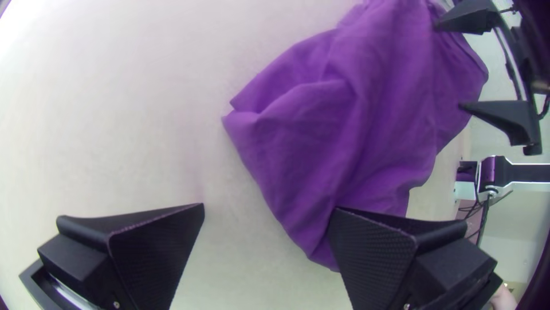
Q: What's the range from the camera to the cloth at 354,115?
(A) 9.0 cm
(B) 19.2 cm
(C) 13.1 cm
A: (A) 9.0 cm
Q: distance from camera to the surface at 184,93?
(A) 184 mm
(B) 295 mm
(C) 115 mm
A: (C) 115 mm
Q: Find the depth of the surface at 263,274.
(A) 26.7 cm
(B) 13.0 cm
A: (B) 13.0 cm
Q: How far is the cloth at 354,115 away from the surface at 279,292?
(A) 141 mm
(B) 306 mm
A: (A) 141 mm
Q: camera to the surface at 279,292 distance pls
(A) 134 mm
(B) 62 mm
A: (A) 134 mm
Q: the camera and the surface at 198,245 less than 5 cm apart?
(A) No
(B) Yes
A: (A) No
